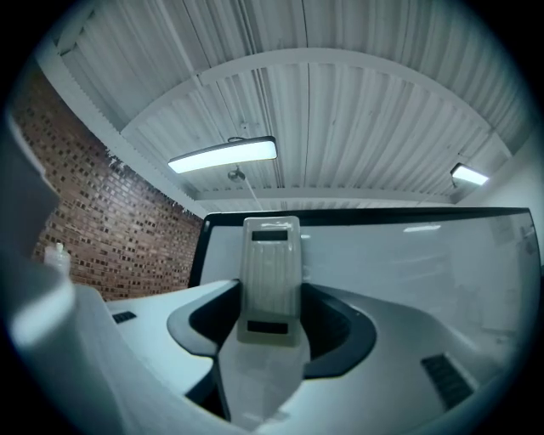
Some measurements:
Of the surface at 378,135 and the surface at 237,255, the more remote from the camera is the surface at 378,135.
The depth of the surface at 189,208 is 223.7cm.
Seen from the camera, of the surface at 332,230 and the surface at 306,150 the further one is the surface at 306,150.
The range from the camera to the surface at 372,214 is 13.5cm.
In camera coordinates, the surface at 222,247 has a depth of 16.7cm.
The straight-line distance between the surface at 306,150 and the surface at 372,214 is 150.3cm.
